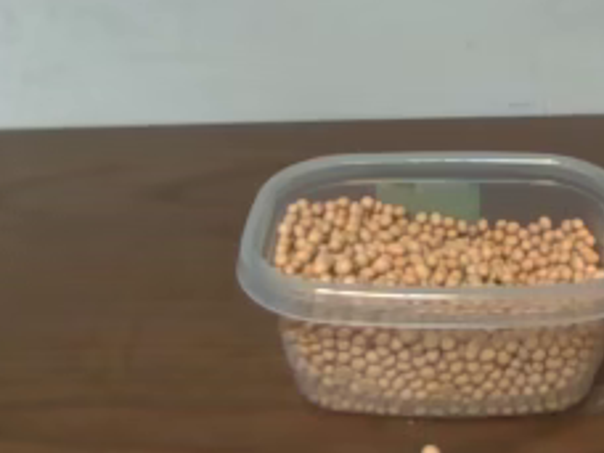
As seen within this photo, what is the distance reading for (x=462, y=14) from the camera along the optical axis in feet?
1.91

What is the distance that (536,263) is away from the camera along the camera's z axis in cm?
35.4

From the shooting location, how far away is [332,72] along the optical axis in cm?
60.7

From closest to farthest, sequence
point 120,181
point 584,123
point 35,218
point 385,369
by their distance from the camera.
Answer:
1. point 385,369
2. point 35,218
3. point 120,181
4. point 584,123

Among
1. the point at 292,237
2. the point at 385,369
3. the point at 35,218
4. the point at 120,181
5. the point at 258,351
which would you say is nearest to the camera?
the point at 385,369

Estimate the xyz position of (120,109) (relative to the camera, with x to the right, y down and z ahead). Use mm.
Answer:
(-126, -82, 629)

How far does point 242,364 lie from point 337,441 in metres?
0.07

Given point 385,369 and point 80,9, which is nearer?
point 385,369

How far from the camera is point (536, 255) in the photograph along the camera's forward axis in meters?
0.36

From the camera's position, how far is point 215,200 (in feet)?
1.74

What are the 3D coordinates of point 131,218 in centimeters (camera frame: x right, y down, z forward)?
(-9.8, -0.4, 51.7)

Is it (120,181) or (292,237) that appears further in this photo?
(120,181)

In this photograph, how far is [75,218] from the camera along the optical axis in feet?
1.72

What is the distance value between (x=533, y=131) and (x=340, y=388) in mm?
319

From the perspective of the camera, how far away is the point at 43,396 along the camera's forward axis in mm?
383

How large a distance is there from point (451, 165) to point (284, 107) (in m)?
0.25

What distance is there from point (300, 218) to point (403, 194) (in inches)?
2.04

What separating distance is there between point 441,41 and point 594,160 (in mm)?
135

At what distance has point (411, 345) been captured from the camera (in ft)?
1.04

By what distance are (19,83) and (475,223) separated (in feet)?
1.23

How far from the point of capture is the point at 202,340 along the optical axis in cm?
40.6

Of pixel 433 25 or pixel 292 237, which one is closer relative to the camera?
pixel 292 237

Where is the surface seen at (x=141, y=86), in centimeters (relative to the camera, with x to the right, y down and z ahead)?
(-11.0, -9.8, 61.9)
